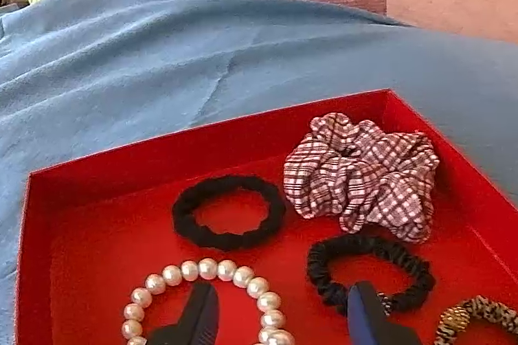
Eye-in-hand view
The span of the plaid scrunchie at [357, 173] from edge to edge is 7.9 centimetres.
